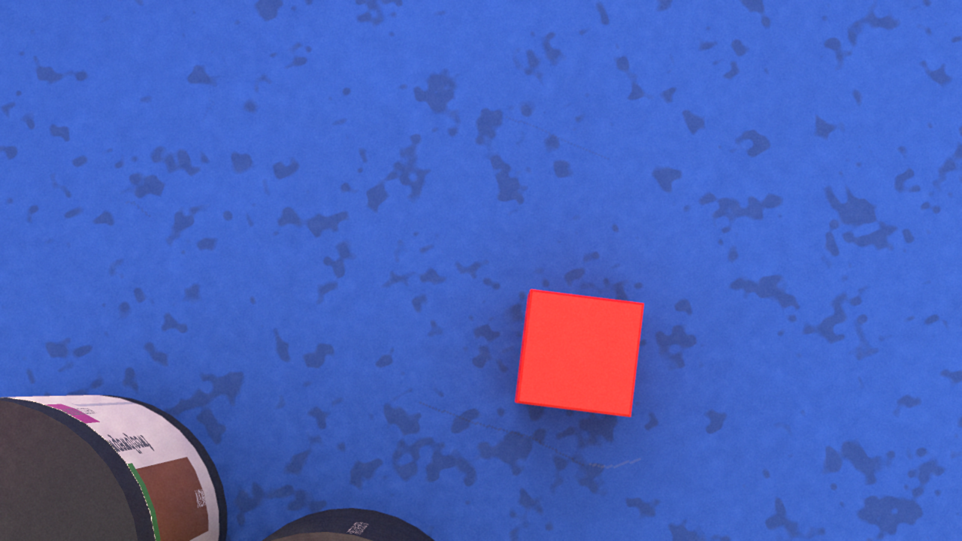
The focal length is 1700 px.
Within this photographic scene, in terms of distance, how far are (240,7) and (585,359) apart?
136 mm

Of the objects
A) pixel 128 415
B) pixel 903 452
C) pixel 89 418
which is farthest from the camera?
pixel 903 452

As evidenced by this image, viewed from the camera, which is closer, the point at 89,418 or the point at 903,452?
the point at 89,418

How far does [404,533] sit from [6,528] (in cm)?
12.7

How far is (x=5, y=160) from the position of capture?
0.460 m

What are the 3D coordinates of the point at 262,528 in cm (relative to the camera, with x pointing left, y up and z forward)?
(5.8, -6.9, 45.3)

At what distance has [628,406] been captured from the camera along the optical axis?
16.78 inches

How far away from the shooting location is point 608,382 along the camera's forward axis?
16.80 inches

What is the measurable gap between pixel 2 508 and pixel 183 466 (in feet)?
0.321

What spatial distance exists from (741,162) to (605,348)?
0.070 m

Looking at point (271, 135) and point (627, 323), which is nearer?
point (627, 323)

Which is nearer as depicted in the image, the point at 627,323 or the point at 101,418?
the point at 101,418

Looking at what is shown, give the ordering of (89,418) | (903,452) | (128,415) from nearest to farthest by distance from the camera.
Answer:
(89,418) < (128,415) < (903,452)

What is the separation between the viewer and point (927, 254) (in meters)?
0.458

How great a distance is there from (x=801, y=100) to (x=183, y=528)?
20.1 cm

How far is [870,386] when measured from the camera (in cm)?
45.5

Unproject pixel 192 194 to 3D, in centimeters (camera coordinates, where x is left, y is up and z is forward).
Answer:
(7.8, 2.1, 45.9)

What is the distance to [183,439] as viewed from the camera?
435mm

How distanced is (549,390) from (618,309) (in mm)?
27

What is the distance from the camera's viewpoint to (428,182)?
45.9 centimetres

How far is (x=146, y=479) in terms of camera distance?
0.365 meters

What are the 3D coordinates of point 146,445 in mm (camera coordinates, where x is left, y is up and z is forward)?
(76, -40, 389)

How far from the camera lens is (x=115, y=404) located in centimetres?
41.6
